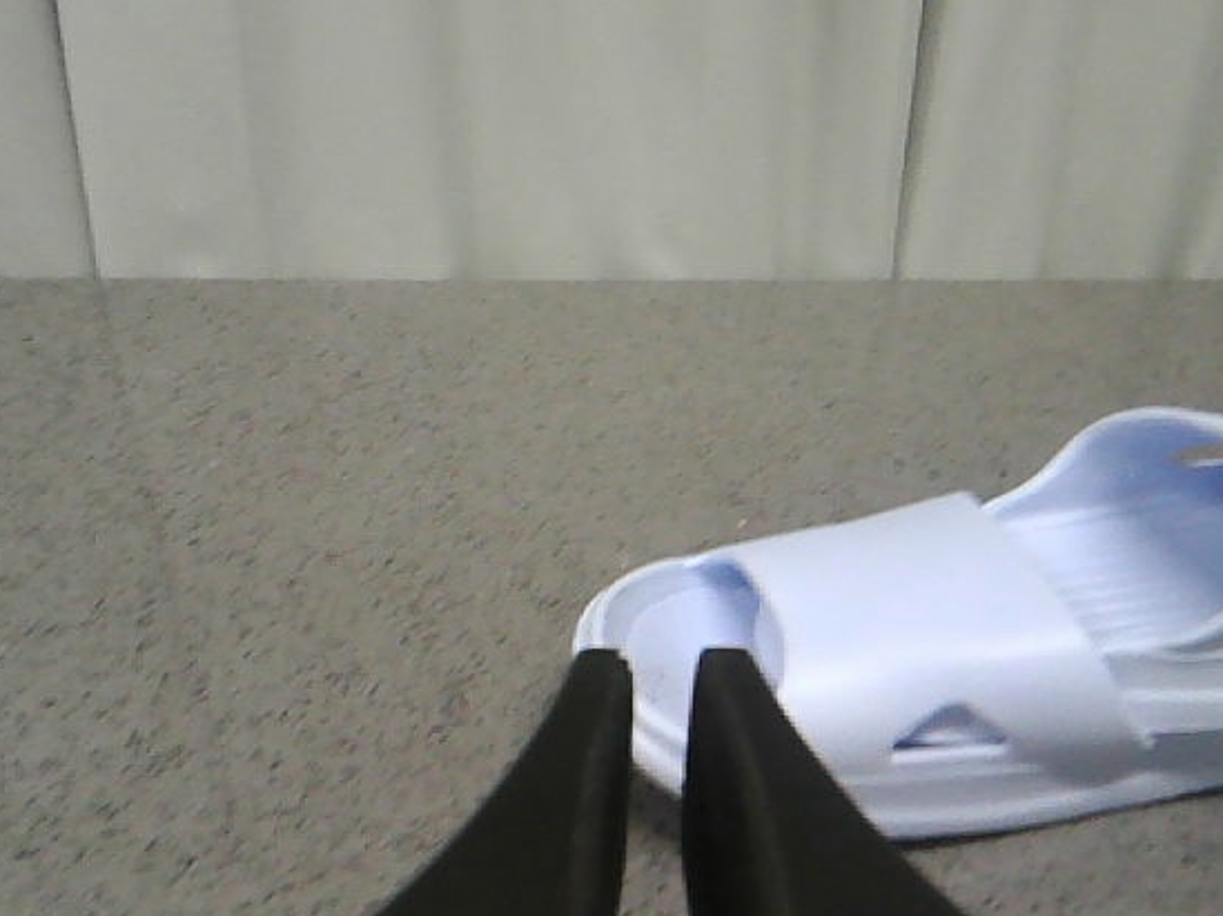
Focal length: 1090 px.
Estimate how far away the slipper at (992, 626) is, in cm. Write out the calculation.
Real span ≈ 9.3 cm
Edge pixels: (966, 495), (1031, 823)
Apparent span = √((1031 - 966)² + (823 - 495)²) = 334 px
Distance from the camera = focal length · real span / apparent span = 1090 · 9.3 / 334 = 30.4 cm
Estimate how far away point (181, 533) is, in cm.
38.4
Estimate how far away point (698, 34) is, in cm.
56.7
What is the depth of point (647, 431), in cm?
46.9
